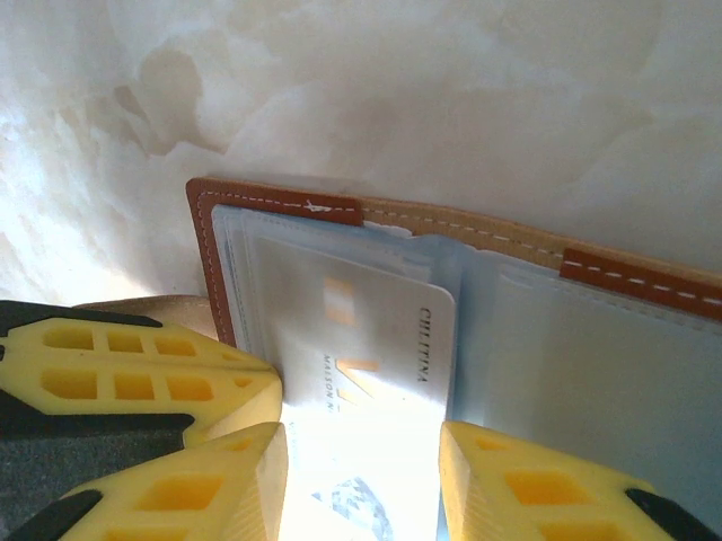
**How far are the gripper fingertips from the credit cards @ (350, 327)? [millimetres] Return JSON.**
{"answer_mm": 25}

